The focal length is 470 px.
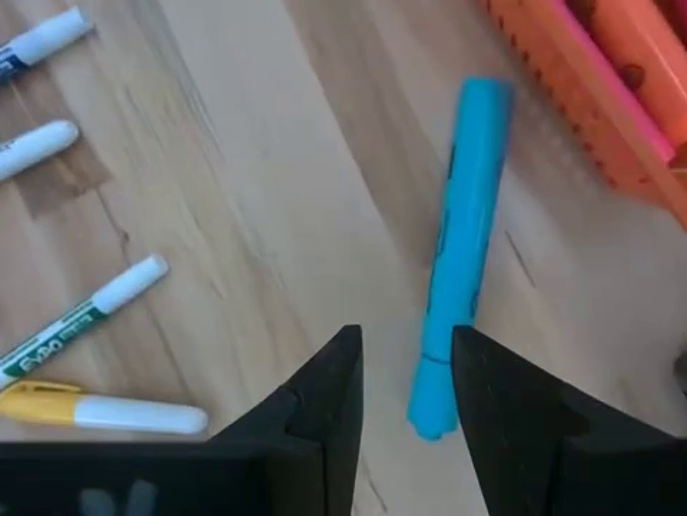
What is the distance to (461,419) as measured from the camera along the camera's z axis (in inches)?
3.76

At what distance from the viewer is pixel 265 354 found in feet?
0.586

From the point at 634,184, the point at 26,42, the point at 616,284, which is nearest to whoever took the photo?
the point at 634,184

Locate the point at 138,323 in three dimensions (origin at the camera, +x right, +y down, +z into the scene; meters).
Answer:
(-0.082, 0.026, 0.187)

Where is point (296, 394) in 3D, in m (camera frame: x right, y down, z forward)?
(-0.007, 0.021, 0.071)

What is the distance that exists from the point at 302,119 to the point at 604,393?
14.6 centimetres

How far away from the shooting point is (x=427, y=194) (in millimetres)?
165

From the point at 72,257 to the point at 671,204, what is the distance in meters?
0.205

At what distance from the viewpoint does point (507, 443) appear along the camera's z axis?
0.238ft

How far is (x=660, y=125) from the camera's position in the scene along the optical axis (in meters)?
0.136

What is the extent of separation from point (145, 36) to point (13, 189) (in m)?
0.083

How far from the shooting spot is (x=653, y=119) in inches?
5.41

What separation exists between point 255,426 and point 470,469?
0.132 m

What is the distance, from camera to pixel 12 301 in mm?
197

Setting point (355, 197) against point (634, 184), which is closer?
point (634, 184)

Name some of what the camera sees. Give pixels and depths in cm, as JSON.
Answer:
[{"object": "light blue marker", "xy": [460, 255], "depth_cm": 15.0}]

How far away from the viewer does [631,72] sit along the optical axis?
0.137 m
